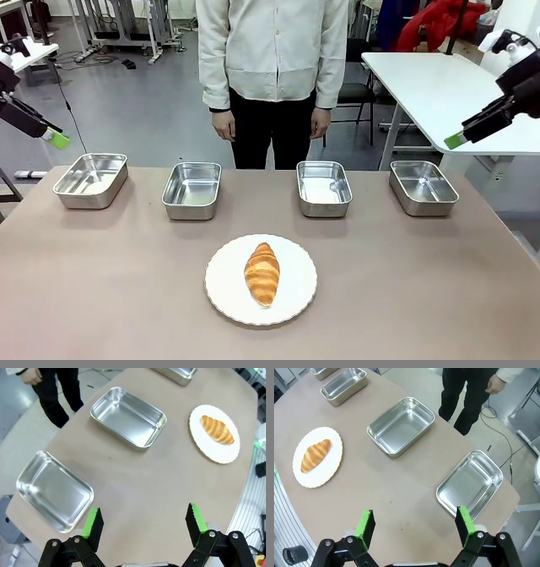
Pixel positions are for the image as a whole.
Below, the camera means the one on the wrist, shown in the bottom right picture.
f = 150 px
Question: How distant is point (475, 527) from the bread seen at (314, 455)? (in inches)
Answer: 19.0 inches

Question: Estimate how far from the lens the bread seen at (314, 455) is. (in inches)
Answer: 16.5 inches

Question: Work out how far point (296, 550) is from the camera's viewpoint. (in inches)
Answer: 17.7 inches

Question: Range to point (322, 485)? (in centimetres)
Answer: 43.2 centimetres

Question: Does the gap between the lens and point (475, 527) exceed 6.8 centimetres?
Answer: yes

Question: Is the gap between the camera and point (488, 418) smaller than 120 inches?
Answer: yes

